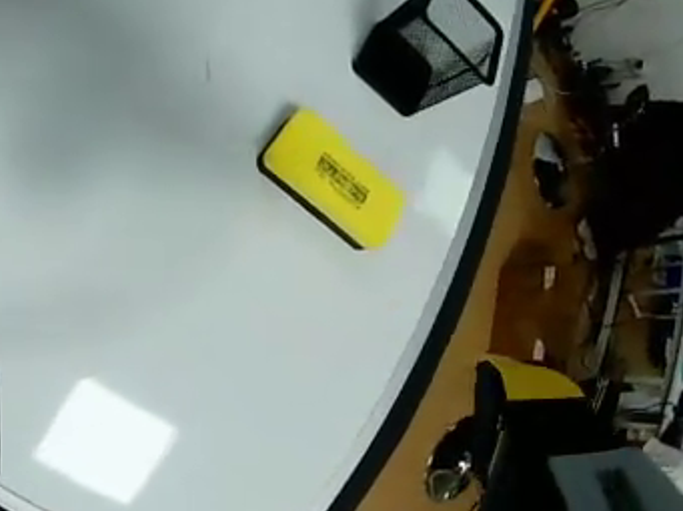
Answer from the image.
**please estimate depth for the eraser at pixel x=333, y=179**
Somewhere near 29.0 centimetres.

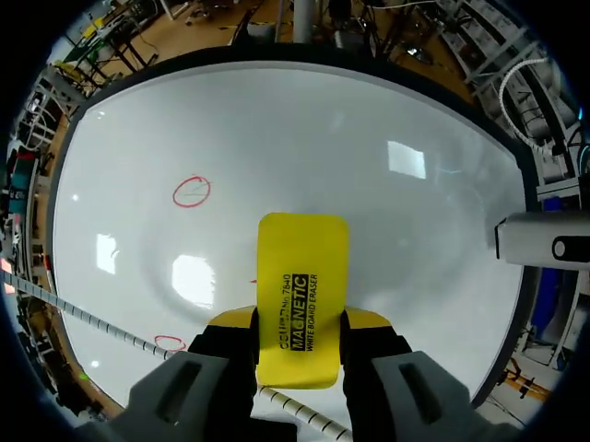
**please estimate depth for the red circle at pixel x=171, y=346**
Somewhere near 13.6 centimetres.

